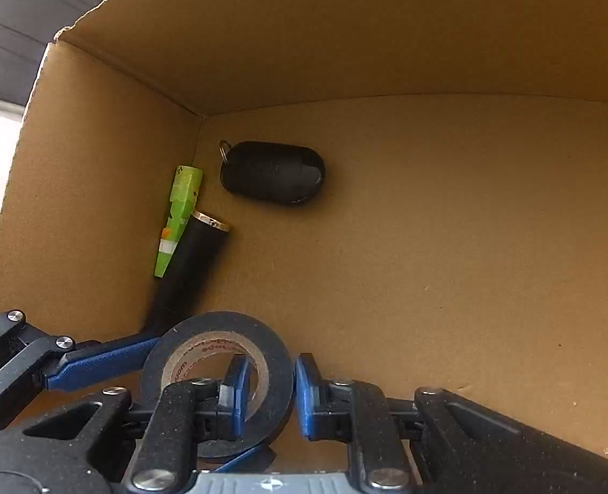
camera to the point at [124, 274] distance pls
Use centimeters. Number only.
19.9

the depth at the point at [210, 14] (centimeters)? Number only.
13.3

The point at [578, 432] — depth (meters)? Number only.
0.115

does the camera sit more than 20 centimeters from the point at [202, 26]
no

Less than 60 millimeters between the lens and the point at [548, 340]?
no

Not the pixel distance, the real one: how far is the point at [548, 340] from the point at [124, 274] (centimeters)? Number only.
20.2

